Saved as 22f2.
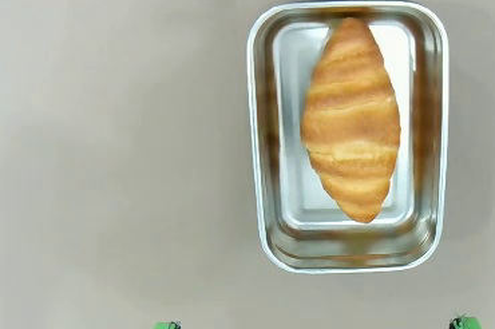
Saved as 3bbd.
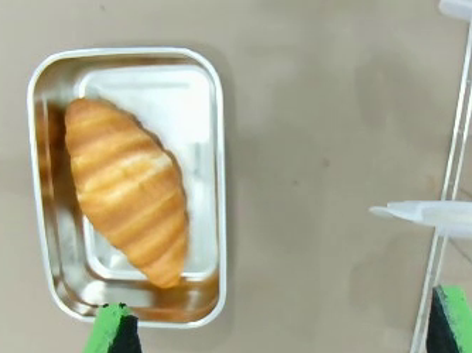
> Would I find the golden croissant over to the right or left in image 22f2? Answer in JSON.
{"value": "right"}
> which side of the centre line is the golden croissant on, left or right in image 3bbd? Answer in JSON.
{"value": "left"}
